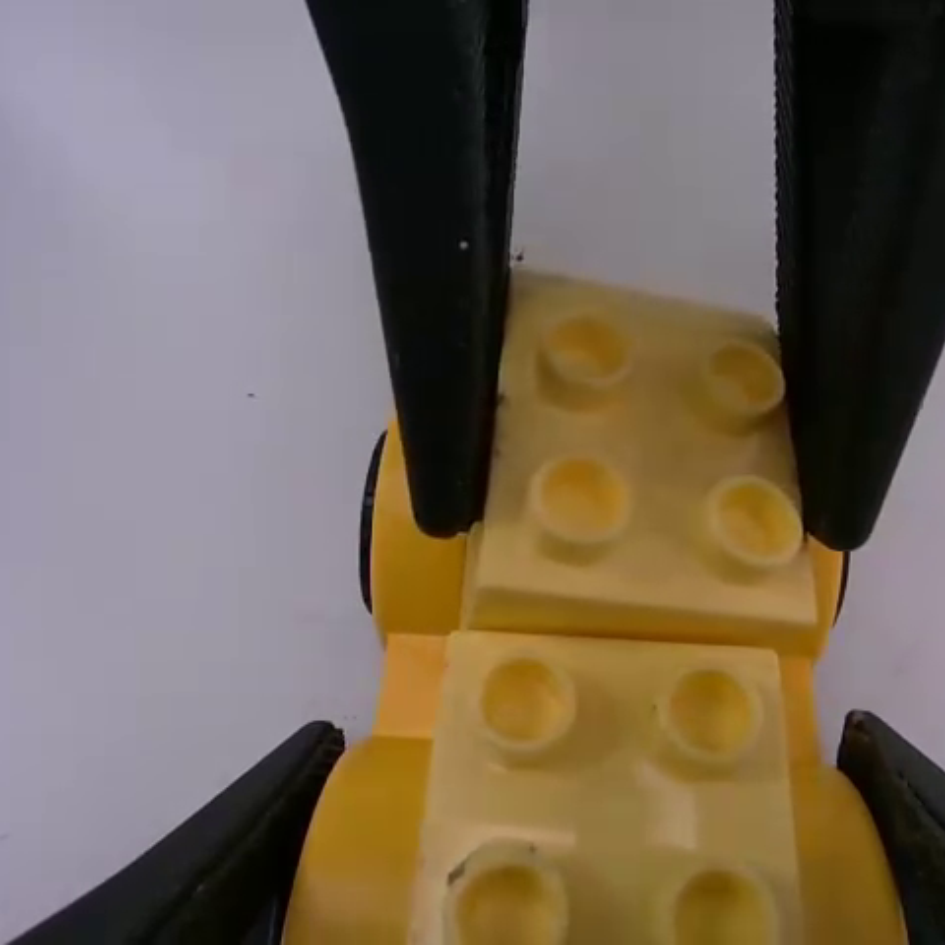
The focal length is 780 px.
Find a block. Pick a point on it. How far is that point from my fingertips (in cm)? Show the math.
Where the fingertips would meet: at (584, 764), depth ~ 9.5 cm
Block: at (609, 806), depth ~ 6.2 cm
Ahead = object depth - fingertip depth = 6.2 - 9.5 = -3.3 cm
Right of the fingertips ~ 0.2 cm
Down from the fingertips ~ -0.9 cm
Total distance = sqrt(ahead**2 + right**2 + down**2) = sqrt((-3.3)**2 + 0.2**2 + (-0.9)**2) = 3.4 cm
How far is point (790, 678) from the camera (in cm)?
8.0
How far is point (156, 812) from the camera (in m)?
0.099
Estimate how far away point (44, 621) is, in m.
0.110
